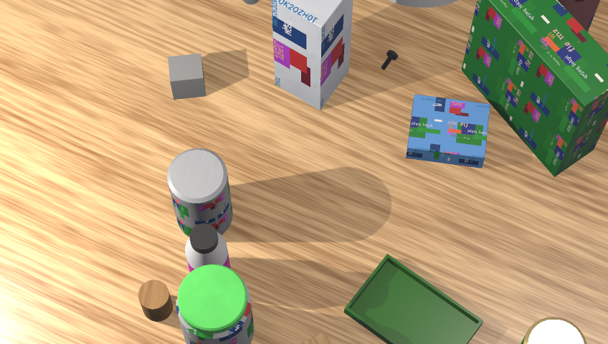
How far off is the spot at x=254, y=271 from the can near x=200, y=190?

About 0.5 feet.

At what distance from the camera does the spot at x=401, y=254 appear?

About 4.9 feet.

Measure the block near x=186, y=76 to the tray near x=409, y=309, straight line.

About 1.3 feet.

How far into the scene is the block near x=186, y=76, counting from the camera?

About 5.1 feet.

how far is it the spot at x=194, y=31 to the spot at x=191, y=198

About 1.0 feet.

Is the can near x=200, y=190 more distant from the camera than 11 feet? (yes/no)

No.

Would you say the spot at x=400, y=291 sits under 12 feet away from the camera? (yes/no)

Yes.

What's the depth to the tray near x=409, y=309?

About 4.8 feet.

